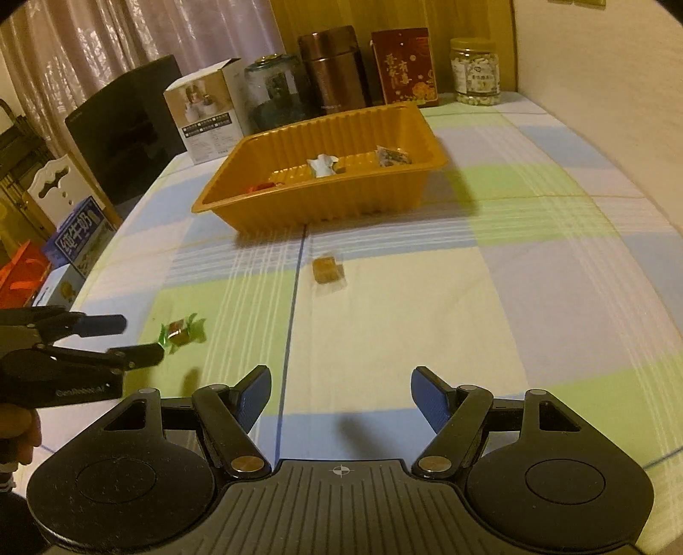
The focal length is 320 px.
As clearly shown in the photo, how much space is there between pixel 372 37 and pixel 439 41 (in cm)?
18.1

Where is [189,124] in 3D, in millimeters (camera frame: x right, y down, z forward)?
(-302, -337, 511)

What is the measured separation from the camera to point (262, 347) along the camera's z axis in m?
0.26

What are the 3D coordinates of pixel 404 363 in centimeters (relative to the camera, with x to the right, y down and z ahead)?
(4.4, 4.8, 22.0)

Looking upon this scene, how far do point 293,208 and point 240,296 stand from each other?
109mm

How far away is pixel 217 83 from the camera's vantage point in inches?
17.79

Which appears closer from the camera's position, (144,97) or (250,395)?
(250,395)

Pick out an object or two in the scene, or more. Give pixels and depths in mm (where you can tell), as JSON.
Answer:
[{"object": "red box", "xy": [406, 64], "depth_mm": 467}, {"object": "orange tray", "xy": [222, 188], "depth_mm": 362}, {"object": "copper flask", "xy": [335, 68], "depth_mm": 473}, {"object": "nut jar", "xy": [476, 71], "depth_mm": 454}, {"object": "glass jar", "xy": [273, 90]}]

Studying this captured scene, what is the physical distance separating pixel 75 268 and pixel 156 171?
37.3cm

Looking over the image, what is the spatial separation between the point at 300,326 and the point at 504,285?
0.575ft

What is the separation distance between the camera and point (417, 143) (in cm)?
34.6

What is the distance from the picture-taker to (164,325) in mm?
298

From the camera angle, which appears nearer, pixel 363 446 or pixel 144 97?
pixel 363 446

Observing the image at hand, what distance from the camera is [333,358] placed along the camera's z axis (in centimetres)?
23.6

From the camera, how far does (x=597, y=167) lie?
323mm

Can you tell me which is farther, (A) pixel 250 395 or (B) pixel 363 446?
(B) pixel 363 446

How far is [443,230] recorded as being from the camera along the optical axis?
300 mm

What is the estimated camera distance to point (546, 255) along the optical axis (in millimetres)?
251
